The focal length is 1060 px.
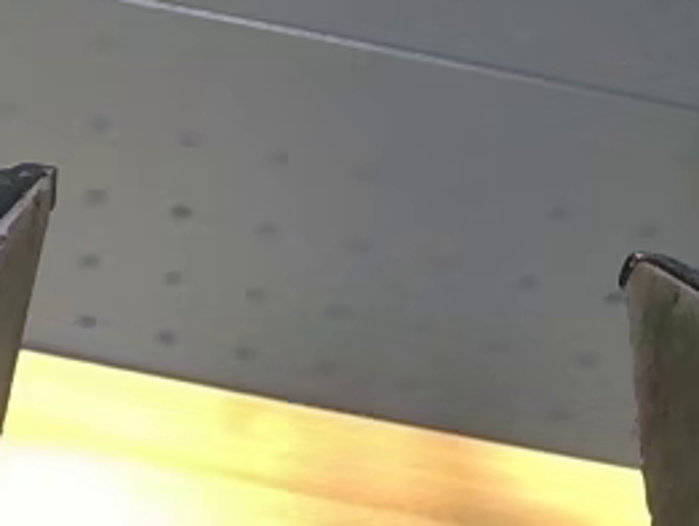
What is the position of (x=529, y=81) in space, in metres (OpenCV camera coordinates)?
(0.041, -0.042, 0.246)

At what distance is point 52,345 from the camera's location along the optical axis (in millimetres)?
309

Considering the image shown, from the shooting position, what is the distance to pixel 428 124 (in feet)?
0.837

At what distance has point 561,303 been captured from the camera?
0.290m

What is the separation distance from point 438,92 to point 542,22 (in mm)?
29

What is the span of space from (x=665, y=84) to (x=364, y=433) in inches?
5.36

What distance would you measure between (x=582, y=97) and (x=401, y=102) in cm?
4.2

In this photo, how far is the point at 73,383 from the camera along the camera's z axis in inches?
12.44

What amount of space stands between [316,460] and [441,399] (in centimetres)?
4.1

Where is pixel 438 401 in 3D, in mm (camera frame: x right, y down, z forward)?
(25, 40, 316)

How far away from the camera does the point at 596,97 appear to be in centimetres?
24.9

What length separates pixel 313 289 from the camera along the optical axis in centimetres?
29.1

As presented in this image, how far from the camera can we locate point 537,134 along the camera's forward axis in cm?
25.6

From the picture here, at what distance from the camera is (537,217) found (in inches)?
10.70

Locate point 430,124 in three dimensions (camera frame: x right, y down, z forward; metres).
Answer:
(0.019, -0.034, 0.255)

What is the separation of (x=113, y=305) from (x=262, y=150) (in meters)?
0.070

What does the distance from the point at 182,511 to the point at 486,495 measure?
86mm

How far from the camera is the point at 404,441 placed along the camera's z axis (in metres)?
0.318

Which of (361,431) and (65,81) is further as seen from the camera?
(361,431)
